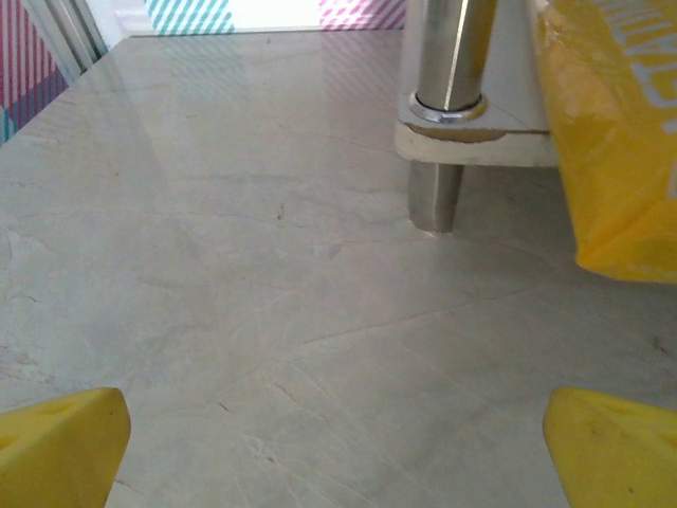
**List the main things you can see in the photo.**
A shelf with a metal leg, a plastic bag, patterned panels, a marbled floor and two gripper fingers are in view.

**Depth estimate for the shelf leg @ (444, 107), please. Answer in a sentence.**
The shelf leg @ (444, 107) sits 160 mm from the camera.

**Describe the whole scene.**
The camera looks across a glossy, marbled floor, with a gripper finger at each lower corner. On the right, the corner of a low shelf stands on a shiny metal leg, its edge chipped, with a yellow plastic bag hanging over it. Patterned pink, blue and white surfaces are visible along the back and at the upper left.

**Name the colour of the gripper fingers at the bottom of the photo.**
The gripper fingers are yellow.

